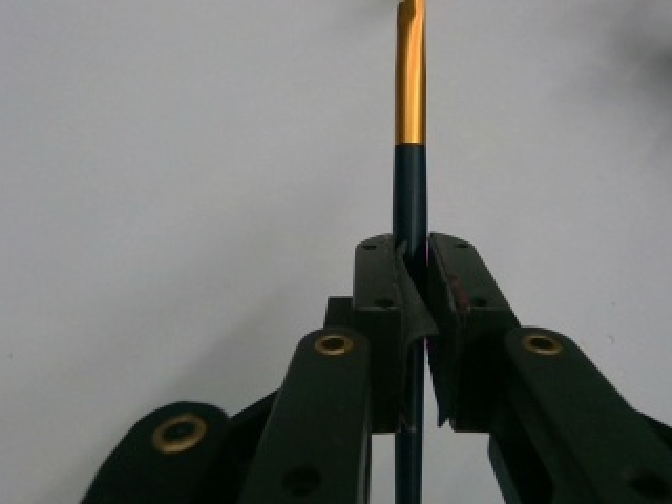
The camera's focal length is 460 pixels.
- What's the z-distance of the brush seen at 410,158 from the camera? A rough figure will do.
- 0.10 m
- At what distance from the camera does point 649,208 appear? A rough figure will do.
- 0.23 m
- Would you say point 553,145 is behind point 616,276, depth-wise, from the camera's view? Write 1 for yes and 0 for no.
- 1
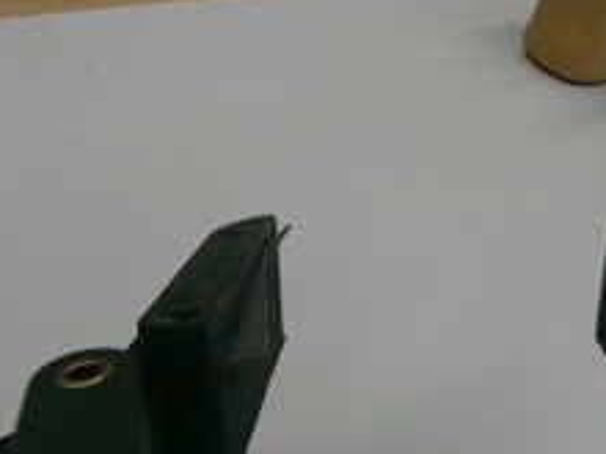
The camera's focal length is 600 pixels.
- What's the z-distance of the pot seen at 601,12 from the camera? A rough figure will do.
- 0.35 m
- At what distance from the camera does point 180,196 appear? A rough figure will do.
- 0.27 m
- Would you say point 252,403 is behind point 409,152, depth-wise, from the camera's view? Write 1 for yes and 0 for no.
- 0
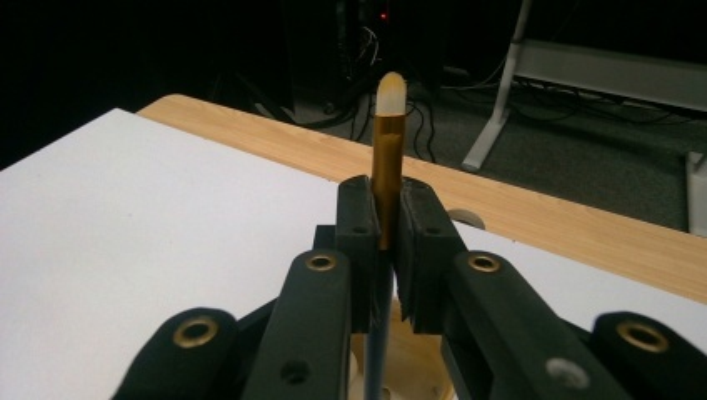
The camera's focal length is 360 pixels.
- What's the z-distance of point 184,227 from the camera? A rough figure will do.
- 0.37 m
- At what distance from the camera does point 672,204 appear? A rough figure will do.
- 1.26 m
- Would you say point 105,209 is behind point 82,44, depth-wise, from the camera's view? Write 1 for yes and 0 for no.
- 0
